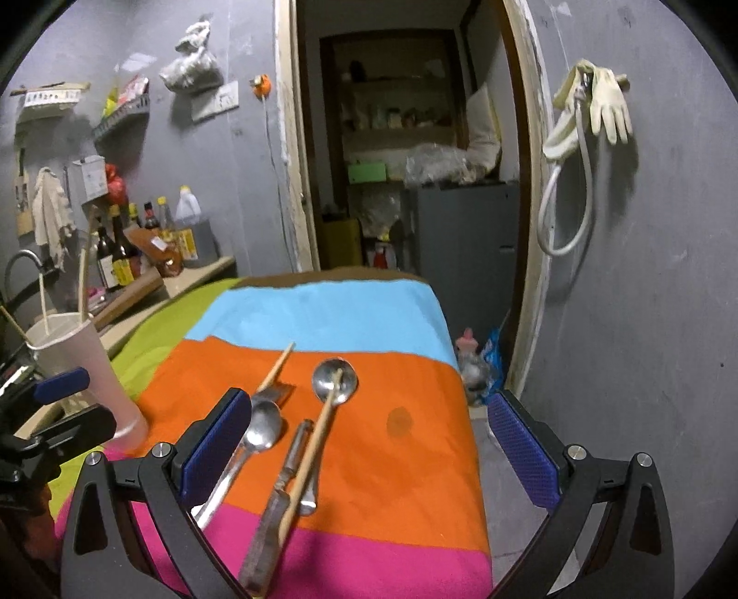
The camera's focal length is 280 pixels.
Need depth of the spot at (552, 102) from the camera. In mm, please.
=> 510 millimeters
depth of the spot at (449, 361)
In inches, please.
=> 11.5 inches
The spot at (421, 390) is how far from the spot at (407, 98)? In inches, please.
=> 80.7 inches
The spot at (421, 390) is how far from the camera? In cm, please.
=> 25.0 centimeters
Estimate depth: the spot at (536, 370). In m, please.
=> 0.899 meters
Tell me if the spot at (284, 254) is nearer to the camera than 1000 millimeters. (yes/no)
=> yes
